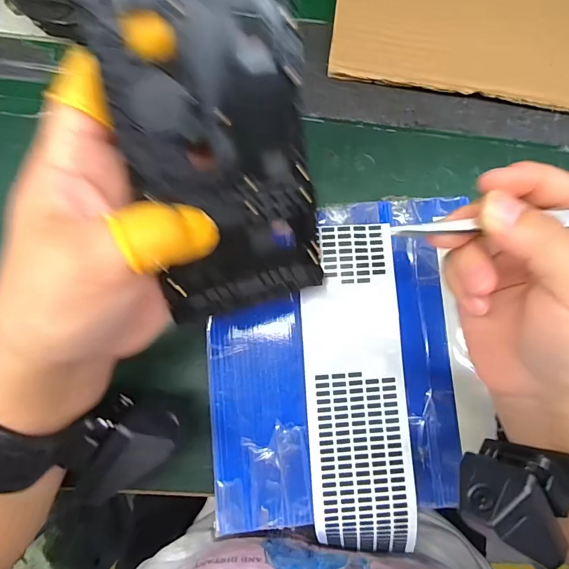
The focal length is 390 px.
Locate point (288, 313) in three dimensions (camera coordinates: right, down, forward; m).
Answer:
(0.004, 0.020, 0.261)

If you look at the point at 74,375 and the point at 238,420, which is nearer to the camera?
the point at 74,375

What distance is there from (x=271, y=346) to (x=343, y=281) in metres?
0.07

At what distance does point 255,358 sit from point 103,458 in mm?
98

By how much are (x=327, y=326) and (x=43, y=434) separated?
160 mm

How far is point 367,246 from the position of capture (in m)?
0.27

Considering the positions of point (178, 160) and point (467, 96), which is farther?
point (467, 96)

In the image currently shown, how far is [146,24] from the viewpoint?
0.480 ft

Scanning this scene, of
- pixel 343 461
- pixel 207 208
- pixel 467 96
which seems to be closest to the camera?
pixel 207 208

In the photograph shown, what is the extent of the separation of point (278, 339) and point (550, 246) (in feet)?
0.56

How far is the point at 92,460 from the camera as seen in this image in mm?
209

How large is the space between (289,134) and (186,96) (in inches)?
1.71

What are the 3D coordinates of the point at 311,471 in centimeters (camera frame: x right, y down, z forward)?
(1.8, 12.0, 24.8)

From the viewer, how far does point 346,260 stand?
0.864ft

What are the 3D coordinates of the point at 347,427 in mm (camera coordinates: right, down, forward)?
(42, 93, 249)

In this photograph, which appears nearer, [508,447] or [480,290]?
[480,290]

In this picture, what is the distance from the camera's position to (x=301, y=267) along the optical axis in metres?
0.20

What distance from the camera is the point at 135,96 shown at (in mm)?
150

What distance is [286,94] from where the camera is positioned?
0.17m

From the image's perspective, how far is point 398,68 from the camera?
0.28 metres

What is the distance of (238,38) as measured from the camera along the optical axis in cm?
15.5

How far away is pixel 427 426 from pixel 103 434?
7.49 inches

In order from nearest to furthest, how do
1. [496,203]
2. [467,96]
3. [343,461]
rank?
1. [496,203]
2. [343,461]
3. [467,96]
